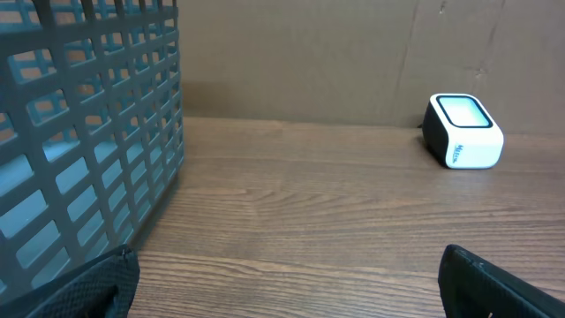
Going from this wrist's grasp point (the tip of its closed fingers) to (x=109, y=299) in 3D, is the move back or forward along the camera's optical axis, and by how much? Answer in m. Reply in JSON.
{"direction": "back", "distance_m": 0.018}

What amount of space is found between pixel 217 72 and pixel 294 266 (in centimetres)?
44.5

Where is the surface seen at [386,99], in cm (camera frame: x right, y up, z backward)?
(21.0, 12.4, -58.5)

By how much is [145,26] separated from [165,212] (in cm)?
21.7

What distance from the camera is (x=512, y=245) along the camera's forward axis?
0.325 metres

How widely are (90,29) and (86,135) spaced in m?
0.069

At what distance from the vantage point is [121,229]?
0.812ft

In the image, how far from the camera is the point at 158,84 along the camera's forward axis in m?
0.302

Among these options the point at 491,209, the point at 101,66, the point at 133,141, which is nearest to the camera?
the point at 101,66

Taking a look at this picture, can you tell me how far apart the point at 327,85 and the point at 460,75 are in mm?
255

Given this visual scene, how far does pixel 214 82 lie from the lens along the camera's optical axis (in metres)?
0.608

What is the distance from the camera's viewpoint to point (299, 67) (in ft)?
1.883

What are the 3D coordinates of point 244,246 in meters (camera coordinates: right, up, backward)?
(-0.043, -0.095, -0.318)

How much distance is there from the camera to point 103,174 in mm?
226

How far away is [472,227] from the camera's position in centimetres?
34.9

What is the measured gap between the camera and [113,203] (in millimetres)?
233

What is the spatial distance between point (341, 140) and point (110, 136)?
40.4cm

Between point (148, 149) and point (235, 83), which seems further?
point (235, 83)

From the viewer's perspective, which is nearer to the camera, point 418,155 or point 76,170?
point 76,170

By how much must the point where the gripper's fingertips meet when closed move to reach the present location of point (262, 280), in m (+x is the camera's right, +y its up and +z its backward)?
(-0.019, -0.084, -0.185)

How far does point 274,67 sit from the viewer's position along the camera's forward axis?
580 mm

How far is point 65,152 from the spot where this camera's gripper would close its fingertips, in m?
0.159

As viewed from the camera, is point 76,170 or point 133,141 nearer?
point 76,170

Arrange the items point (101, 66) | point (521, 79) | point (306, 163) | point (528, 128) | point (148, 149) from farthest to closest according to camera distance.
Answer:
point (528, 128)
point (521, 79)
point (306, 163)
point (148, 149)
point (101, 66)

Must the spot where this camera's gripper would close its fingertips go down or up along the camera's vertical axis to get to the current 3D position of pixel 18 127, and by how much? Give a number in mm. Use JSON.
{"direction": "up", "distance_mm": 50}

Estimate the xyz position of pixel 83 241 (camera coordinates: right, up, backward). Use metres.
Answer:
(-0.145, -0.059, -0.205)

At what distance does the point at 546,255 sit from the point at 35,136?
0.467 metres
